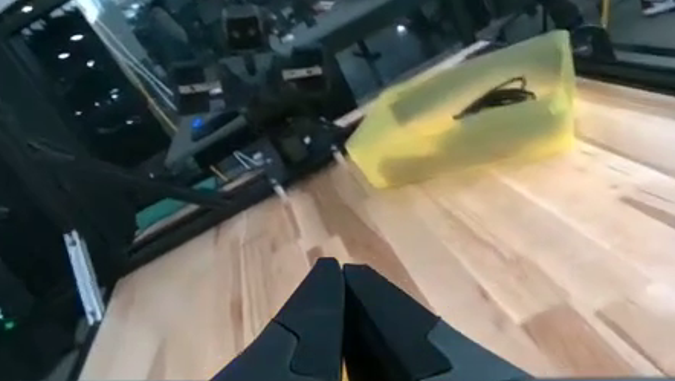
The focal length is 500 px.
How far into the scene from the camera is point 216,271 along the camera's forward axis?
66.9 centimetres

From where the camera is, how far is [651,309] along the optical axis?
33.7cm

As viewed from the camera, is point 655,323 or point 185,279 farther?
point 185,279

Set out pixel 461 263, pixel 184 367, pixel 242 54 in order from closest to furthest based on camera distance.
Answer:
1. pixel 461 263
2. pixel 184 367
3. pixel 242 54

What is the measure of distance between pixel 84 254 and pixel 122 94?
3318mm

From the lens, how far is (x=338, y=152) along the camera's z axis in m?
0.81

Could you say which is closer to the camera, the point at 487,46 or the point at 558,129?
the point at 558,129

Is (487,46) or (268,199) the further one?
(487,46)

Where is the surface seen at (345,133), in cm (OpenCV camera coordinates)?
(1.1, -9.3, 82.3)

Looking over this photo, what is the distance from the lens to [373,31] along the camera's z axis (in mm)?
1070

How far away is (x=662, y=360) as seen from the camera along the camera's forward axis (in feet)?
1.00

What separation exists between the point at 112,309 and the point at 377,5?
0.79 m

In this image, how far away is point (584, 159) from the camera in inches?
20.16

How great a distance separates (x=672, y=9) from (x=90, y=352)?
11.757 feet

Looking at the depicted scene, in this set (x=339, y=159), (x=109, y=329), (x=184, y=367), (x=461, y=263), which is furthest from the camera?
(x=339, y=159)

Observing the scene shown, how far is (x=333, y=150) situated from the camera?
801 millimetres

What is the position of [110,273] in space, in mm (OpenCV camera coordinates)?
(-383, 139, 804)

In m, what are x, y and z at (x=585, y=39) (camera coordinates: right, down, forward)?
(0.337, -0.207, 0.705)

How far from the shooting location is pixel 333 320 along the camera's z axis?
7.5 cm

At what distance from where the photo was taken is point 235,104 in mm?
605

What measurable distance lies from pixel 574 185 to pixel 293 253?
31.8cm

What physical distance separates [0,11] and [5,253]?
3325mm

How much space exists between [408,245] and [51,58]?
3.83m
